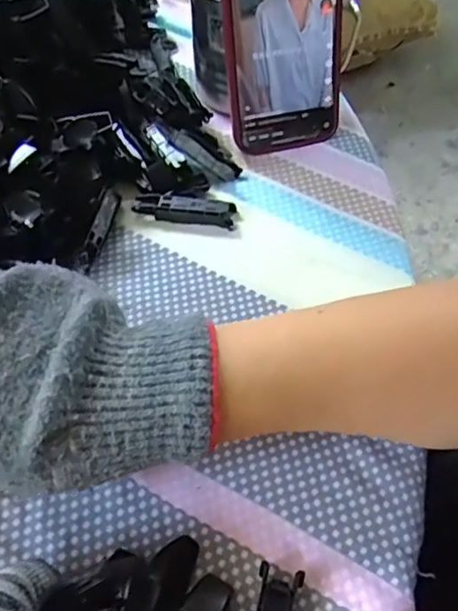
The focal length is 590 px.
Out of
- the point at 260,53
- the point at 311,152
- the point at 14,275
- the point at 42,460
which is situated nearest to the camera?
the point at 42,460

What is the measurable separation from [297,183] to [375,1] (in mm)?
1547

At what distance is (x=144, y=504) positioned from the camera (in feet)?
0.902

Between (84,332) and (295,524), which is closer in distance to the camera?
(84,332)

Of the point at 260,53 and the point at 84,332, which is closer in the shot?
the point at 84,332

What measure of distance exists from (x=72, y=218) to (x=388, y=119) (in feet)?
5.448

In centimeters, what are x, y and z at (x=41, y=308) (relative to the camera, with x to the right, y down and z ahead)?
(-7.6, 0.1, 24.7)

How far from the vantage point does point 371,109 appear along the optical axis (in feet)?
6.027

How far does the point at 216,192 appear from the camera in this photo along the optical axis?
1.278 feet

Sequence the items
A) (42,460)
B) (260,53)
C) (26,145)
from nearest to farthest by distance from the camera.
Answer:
1. (42,460)
2. (26,145)
3. (260,53)

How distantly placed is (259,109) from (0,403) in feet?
0.855

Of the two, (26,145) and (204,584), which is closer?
(204,584)

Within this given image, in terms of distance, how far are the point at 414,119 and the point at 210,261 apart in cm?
162.9

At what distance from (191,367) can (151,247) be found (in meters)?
0.149

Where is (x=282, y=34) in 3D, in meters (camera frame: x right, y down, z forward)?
(0.034, -0.171, 0.369)

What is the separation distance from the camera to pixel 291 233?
368 millimetres

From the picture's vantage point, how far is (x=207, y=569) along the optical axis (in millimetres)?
258

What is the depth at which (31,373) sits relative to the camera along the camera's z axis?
0.231m

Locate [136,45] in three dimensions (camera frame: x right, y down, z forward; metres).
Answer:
(-0.076, -0.215, 0.490)

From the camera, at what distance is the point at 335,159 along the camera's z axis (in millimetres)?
407

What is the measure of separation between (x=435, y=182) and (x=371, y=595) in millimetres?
1483

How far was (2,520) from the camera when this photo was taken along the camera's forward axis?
27.2 cm

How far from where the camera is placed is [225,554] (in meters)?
0.262
